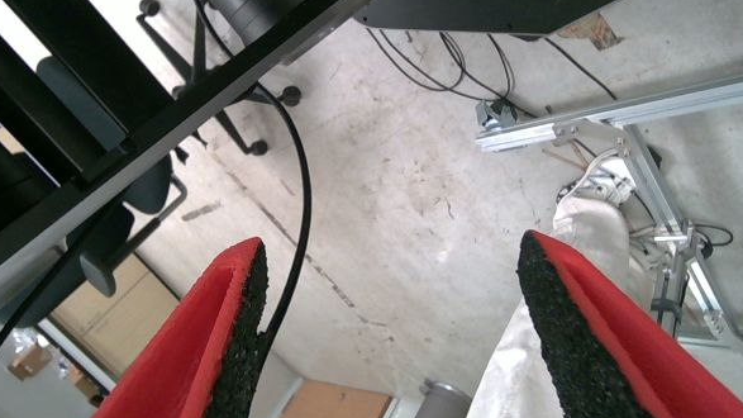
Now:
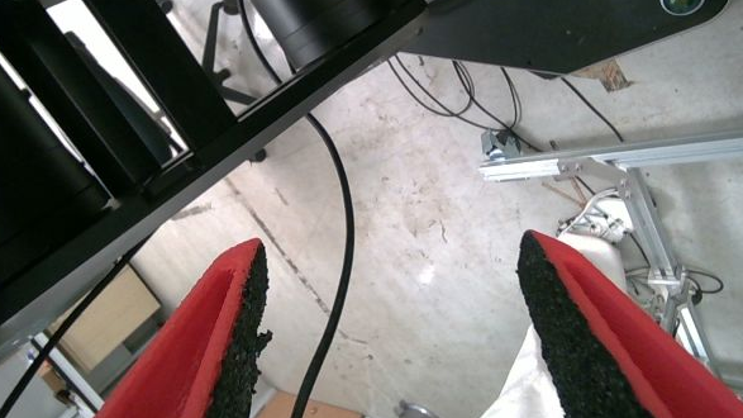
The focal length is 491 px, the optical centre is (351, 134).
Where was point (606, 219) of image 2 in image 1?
[613, 179]
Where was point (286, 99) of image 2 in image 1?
[225, 74]
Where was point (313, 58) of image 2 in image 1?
[262, 33]
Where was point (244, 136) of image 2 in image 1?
[182, 114]
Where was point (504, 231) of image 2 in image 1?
[509, 202]
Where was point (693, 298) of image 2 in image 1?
[702, 251]
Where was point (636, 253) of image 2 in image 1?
[641, 212]
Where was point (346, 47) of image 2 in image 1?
[287, 17]
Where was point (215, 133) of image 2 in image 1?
[148, 113]
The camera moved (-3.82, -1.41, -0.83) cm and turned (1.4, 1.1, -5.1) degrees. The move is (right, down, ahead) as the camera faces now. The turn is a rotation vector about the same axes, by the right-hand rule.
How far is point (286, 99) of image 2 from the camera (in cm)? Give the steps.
In image 1: (225, 74)
Lens distortion: small
Corrected for the turn = (225, 74) rotated by (-1.4, -1.1, 5.1) degrees = (221, 74)
Parallax in x = 221 − 286 = -65 px
Pixels from centre = 221 − 351 = -130 px
Depth = (focal length × move right − pixels from centre × move ahead) / parallax = (491 × (-3.82) − (-130) × (-0.83)) / (-65) = (-1875.62 − 107.9) / (-65) = -1983.52 / (-65) = 30.5 cm
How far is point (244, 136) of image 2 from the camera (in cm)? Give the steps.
In image 1: (182, 114)
Lens distortion: small
Corrected for the turn = (182, 114) rotated by (-1.4, -1.1, 5.1) degrees = (174, 110)
Parallax in x = 174 − 244 = -70 px
Pixels from centre = 174 − 351 = -177 px
Depth = (focal length × move right − pixels from centre × move ahead) / parallax = (491 × (-3.82) − (-177) × (-0.83)) / (-70) = (-1875.62 − 146.91) / (-70) = -2022.53 / (-70) = 28.9 cm
